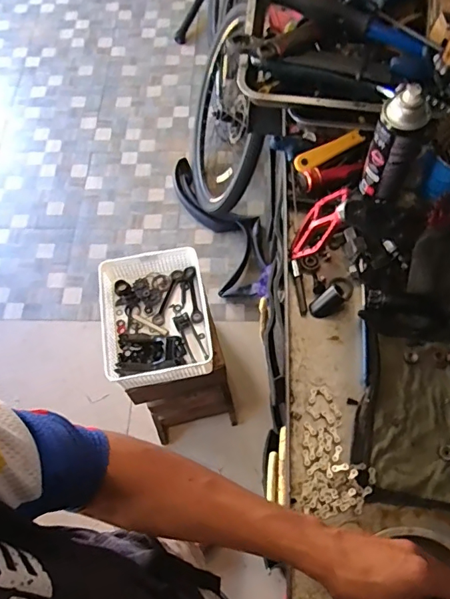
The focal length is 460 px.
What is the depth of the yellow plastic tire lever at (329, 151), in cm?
74.0
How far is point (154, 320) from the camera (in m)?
1.117
